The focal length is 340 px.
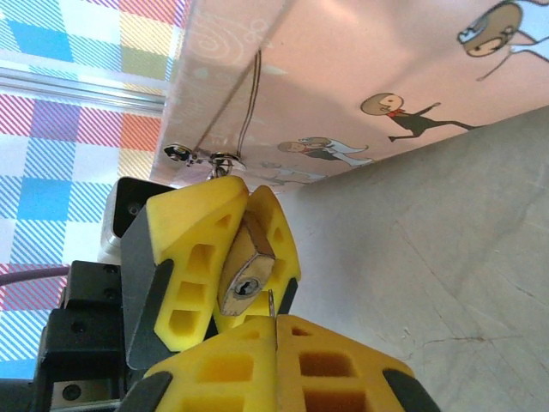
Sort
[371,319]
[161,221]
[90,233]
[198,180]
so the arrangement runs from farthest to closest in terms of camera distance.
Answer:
[90,233]
[198,180]
[371,319]
[161,221]

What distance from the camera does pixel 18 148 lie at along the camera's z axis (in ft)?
2.256

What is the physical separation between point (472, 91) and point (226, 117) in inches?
3.00

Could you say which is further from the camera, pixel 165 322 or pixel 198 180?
pixel 198 180

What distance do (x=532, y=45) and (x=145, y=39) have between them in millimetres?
664

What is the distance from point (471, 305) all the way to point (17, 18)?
74.9 centimetres

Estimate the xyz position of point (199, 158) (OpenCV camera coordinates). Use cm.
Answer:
(-3.5, -2.4, 16.5)

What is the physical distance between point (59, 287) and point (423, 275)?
725 mm

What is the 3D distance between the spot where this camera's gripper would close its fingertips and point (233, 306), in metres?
0.029

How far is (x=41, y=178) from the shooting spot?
0.693 metres

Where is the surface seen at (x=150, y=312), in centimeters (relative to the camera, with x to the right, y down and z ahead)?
(-3.9, 3.4, 10.9)

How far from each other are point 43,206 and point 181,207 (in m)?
0.711

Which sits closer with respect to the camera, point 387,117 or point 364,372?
point 364,372

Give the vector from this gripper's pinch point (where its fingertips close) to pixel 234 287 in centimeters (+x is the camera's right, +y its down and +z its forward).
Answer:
(-1.4, -0.8, 2.0)

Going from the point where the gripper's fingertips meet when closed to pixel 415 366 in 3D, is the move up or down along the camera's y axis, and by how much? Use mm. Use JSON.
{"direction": "down", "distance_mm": 31}

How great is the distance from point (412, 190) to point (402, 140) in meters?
0.030

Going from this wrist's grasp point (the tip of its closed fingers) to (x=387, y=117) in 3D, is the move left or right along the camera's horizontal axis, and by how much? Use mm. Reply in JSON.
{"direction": "right", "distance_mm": 37}

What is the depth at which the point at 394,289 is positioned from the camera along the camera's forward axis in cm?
15.5

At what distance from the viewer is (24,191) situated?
67.6cm

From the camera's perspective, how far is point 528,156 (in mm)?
104

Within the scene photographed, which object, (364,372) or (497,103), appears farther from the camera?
(497,103)

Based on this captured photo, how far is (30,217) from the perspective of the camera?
671 millimetres

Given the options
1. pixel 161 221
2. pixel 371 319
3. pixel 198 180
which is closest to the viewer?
pixel 161 221

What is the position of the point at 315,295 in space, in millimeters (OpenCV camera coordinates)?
(29, 58, 221)

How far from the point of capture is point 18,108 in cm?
70.2

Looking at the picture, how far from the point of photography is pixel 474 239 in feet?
0.391

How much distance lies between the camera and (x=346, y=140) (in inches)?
5.23
